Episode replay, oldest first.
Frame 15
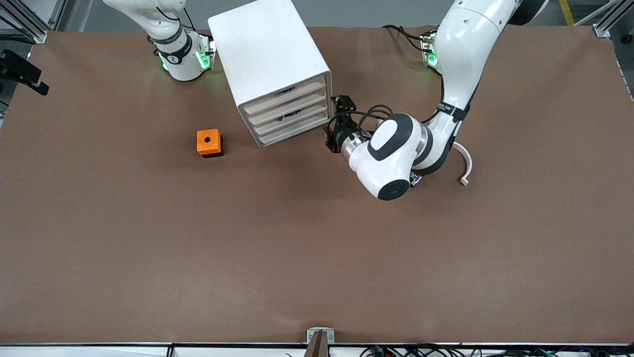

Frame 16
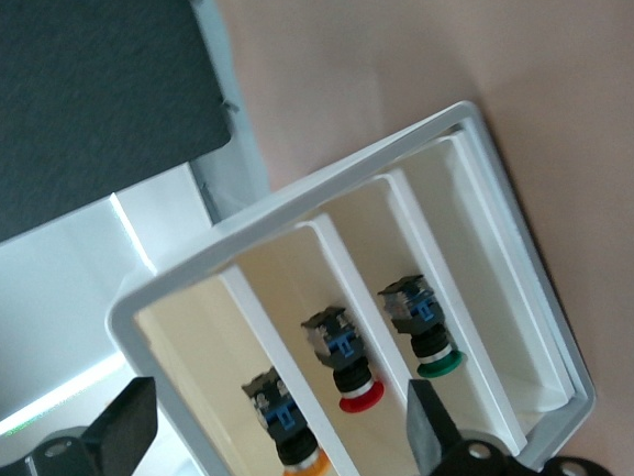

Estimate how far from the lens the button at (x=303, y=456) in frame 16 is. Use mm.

291 millimeters

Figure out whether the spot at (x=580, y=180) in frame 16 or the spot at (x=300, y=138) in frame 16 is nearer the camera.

the spot at (x=580, y=180) in frame 16

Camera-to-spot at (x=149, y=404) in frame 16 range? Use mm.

143 millimeters

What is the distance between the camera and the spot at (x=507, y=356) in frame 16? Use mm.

401 millimeters

